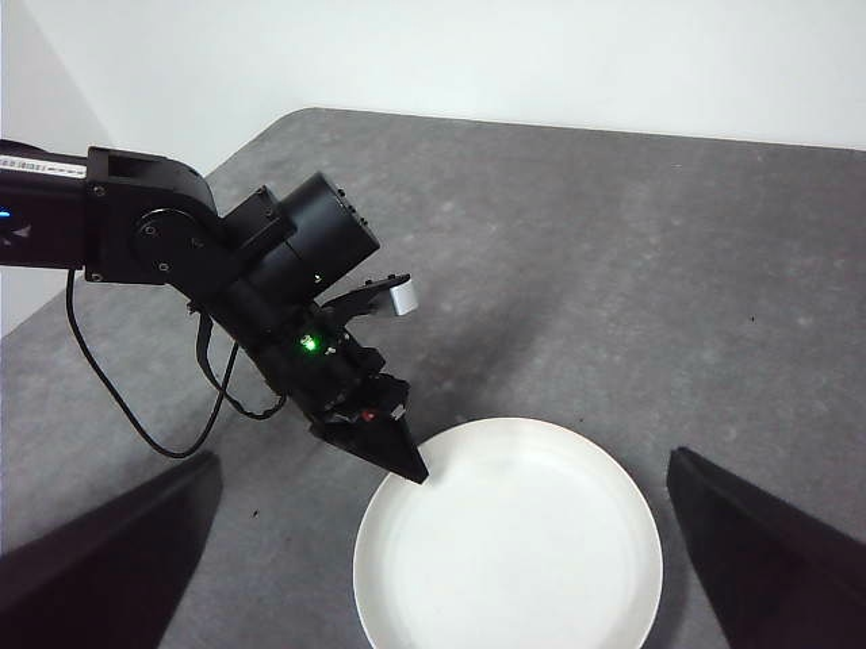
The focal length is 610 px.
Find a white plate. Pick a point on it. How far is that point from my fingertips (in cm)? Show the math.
Where the fingertips would meet: at (448, 469), depth ≈ 12.3 cm
White plate: at (524, 546), depth ≈ 43.9 cm
Ahead = object depth - fingertip depth = 43.9 - 12.3 = 31.6 cm
Right of the fingertips ≈ 5.7 cm
Down from the fingertips ≈ 13.2 cm
Straight-line distance = √(ahead² + right² + down²) = √(31.6² + 5.7² + 13.2²) = 34.7 cm
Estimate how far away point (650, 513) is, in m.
0.414
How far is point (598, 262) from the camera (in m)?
0.627
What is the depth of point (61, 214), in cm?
29.9
